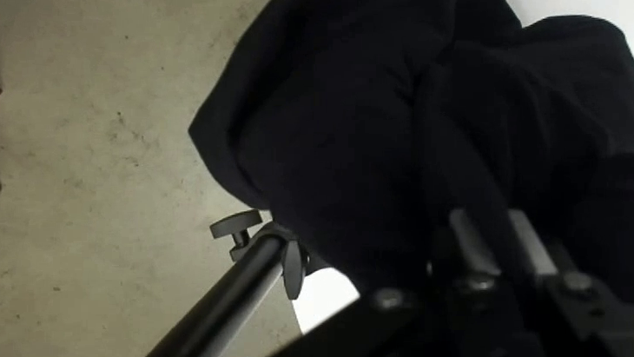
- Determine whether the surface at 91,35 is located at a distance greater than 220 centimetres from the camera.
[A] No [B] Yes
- [A] No
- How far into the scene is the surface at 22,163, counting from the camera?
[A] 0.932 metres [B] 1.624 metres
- [B] 1.624 metres
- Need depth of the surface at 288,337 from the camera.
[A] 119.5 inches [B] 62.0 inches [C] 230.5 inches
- [B] 62.0 inches
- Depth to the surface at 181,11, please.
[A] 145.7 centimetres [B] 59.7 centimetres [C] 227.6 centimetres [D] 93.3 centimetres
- [A] 145.7 centimetres
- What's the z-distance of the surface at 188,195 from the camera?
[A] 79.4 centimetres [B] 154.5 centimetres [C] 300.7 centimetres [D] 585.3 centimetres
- [B] 154.5 centimetres
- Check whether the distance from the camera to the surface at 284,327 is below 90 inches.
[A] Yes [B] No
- [A] Yes
